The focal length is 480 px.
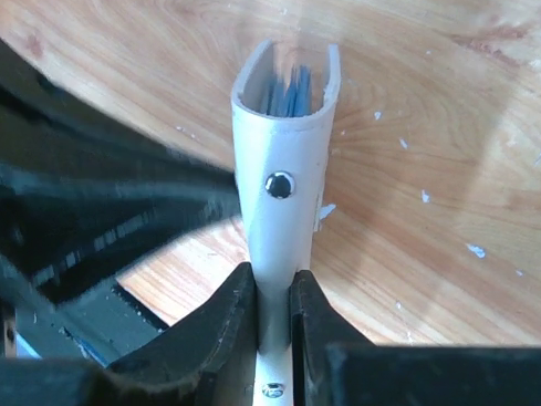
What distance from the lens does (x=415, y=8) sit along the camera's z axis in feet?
0.52

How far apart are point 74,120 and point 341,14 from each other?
101 millimetres

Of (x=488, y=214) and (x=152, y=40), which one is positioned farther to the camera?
(x=152, y=40)

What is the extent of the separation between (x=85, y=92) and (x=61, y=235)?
15.2 cm

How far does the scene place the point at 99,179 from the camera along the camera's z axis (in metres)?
0.13

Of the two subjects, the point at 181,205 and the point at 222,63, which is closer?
the point at 181,205

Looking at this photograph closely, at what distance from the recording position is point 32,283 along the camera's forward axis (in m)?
0.14

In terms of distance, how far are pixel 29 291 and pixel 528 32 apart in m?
0.17

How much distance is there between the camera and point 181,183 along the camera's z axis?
0.507 ft

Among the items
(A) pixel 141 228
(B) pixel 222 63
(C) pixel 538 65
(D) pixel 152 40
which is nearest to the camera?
(C) pixel 538 65

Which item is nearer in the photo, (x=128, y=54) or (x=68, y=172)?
(x=68, y=172)

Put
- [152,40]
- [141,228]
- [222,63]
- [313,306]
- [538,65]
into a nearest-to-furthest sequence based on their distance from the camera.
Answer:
[313,306], [538,65], [141,228], [222,63], [152,40]

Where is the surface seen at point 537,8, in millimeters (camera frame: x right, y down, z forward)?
(80, -58, 138)

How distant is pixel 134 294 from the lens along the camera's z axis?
29.8 centimetres

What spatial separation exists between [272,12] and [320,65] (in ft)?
0.10

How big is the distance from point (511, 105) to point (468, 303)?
0.07 metres

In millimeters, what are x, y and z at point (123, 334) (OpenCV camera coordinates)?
(-97, 87, 316)

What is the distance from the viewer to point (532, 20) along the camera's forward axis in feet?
0.46

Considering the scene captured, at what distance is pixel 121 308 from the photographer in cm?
31.0

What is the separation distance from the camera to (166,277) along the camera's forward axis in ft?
0.90

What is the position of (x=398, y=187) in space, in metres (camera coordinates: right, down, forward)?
(0.049, -0.006, 0.177)

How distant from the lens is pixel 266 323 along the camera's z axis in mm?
130

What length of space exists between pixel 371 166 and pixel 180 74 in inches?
4.15
